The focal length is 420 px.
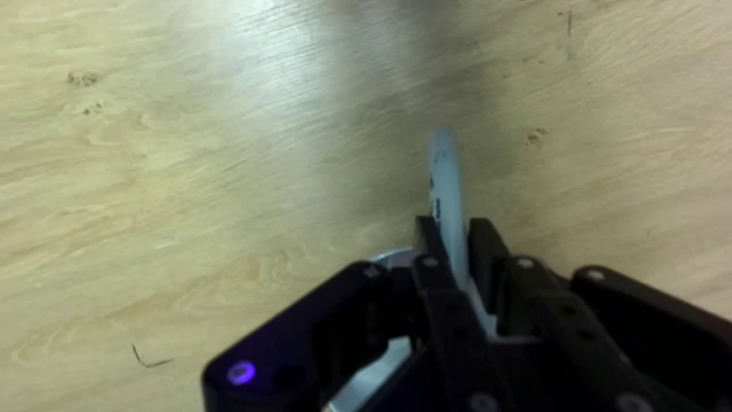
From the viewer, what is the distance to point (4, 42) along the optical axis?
36.8cm

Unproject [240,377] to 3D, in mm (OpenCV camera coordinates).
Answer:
(-25, 34, 82)

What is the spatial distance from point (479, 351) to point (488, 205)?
33.4 cm

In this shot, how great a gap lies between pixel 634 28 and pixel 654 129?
9.5cm

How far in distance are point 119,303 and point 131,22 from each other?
10.16 inches

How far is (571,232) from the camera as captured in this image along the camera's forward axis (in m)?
0.409

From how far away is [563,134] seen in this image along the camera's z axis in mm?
396

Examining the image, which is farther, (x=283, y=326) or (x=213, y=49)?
(x=213, y=49)

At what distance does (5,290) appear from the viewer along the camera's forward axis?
39.5cm

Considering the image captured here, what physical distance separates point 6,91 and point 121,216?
0.477ft

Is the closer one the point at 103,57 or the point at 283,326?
the point at 283,326

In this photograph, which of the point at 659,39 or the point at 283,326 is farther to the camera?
the point at 659,39

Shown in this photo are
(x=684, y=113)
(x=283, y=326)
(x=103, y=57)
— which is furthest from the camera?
(x=684, y=113)

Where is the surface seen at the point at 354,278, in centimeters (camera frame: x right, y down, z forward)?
(-0.4, 2.0, 11.7)

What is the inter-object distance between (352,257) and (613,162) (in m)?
0.266

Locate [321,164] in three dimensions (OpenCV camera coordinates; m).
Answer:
(-0.045, -0.039, 0.390)

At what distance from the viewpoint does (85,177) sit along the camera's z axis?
1.260ft

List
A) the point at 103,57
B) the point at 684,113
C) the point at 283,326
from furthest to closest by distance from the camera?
the point at 684,113 → the point at 103,57 → the point at 283,326

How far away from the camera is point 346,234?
400 millimetres

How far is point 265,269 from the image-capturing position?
401 mm

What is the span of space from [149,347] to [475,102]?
1.275 ft

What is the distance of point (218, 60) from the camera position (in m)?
0.376

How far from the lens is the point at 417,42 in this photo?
0.380 metres
